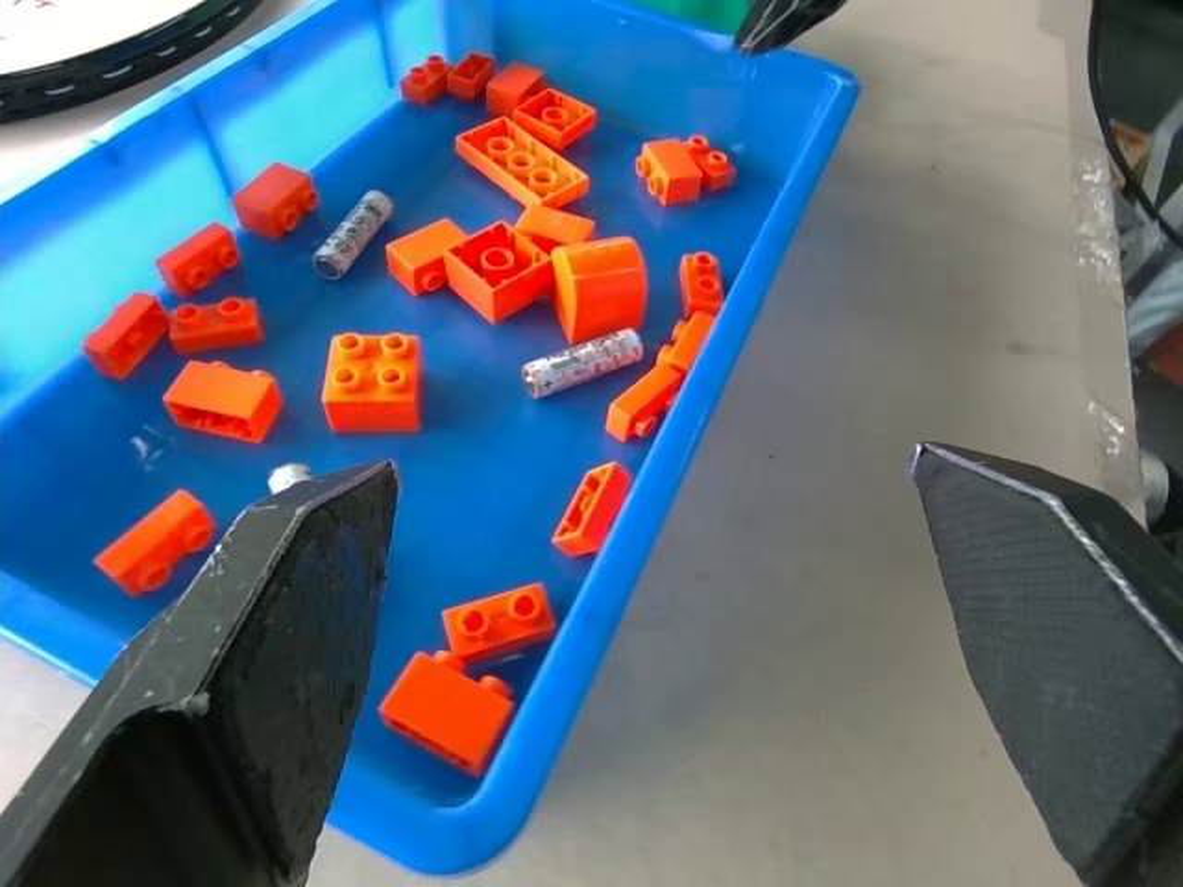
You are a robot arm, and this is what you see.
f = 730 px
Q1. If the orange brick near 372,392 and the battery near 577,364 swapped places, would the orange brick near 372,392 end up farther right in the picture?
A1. Yes.

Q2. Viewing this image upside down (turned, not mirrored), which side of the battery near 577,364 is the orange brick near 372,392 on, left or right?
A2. Right.

